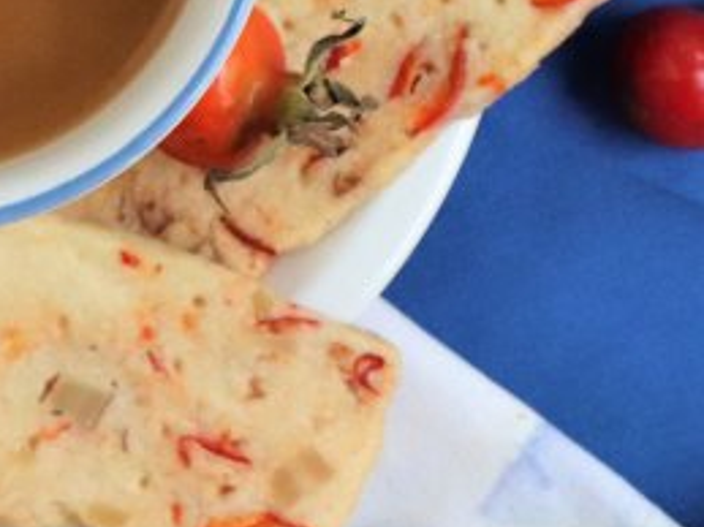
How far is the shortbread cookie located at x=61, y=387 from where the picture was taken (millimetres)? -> 421 mm.
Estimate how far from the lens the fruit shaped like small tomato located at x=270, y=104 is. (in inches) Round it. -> 16 in.
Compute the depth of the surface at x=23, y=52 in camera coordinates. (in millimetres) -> 383 mm.
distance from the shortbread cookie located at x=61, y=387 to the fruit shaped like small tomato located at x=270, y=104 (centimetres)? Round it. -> 5 cm.
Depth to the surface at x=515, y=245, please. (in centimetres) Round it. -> 45 cm.
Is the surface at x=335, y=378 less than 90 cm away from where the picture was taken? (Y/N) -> Y.
